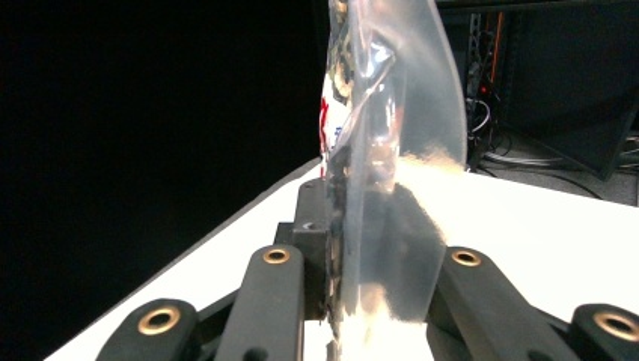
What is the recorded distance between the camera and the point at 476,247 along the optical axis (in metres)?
0.28

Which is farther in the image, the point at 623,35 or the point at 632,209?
the point at 623,35

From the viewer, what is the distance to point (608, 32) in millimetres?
1065

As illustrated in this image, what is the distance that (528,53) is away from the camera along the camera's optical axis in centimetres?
137.2

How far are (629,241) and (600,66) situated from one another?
1187 mm

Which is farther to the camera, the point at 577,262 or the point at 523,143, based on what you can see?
the point at 523,143

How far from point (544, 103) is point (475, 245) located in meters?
1.38

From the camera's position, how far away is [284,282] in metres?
0.06

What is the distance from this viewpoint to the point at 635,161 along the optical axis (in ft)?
4.37

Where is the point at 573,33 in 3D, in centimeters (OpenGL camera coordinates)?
(91.7, 52.8, -117.1)

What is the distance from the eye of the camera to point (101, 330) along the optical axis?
0.17m

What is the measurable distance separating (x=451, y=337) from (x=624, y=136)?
1.45 meters

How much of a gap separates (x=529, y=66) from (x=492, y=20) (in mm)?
268

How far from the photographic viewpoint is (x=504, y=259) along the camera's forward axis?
0.27m

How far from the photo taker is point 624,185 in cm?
132.2

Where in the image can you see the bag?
(392, 151)

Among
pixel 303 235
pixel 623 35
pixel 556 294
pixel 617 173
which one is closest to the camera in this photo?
pixel 303 235

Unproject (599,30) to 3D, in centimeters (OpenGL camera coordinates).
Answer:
(93.6, 50.1, -108.9)
